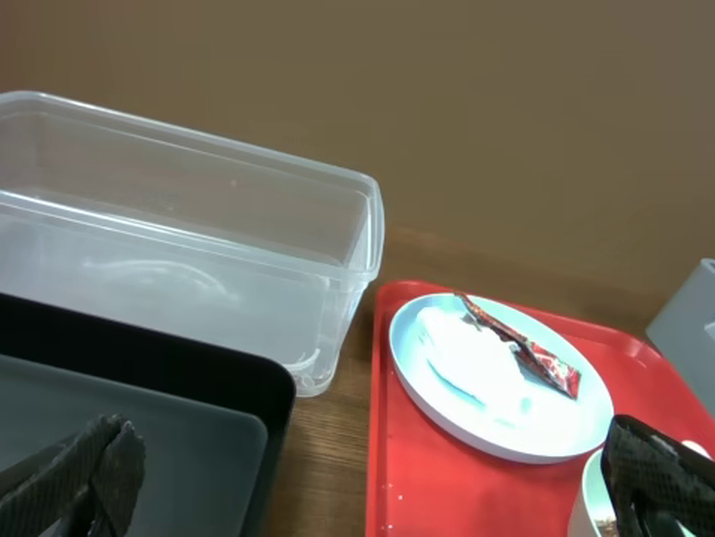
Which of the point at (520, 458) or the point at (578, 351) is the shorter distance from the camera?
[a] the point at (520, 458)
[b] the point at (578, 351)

a

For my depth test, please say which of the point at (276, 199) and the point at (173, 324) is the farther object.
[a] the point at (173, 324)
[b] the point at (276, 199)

b

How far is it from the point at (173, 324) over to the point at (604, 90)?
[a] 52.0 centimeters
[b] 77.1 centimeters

a

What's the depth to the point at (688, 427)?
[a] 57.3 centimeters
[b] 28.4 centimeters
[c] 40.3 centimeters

c

